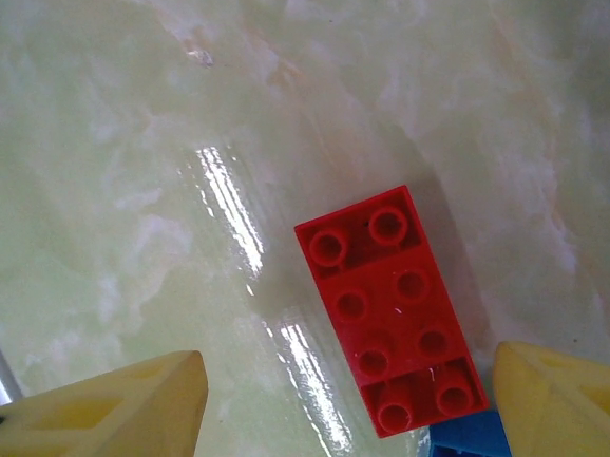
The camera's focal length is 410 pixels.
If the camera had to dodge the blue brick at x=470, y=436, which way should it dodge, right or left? left
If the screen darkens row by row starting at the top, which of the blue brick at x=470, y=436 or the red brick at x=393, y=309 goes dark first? the red brick
